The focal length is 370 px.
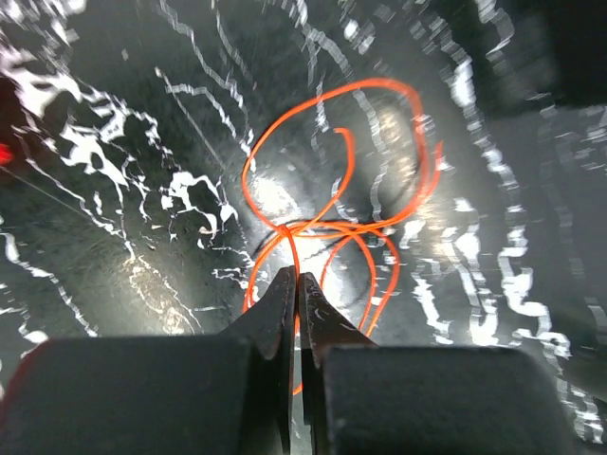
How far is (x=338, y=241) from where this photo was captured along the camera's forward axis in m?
0.241

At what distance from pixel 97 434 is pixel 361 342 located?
0.060 meters

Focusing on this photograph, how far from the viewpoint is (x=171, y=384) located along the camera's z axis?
32 mm

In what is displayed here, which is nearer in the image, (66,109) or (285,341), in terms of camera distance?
(285,341)

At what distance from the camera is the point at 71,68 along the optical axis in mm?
187

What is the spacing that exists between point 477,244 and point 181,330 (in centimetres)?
21.2

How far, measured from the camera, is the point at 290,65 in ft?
0.701

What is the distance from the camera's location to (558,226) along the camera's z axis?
28.5 centimetres

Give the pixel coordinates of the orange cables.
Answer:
(327, 227)

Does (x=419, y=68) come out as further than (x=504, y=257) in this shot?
No

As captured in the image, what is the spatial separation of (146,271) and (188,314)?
0.036m

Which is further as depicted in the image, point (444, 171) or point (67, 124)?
point (444, 171)

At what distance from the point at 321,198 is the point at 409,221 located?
2.54 inches

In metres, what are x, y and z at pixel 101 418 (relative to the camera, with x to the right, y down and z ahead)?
(-0.017, 0.015, 0.030)

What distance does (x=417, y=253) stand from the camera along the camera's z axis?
0.845 feet

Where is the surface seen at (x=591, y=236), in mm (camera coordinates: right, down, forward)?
(232, 4, 296)

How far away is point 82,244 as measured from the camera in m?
0.203

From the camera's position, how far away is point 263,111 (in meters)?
0.215
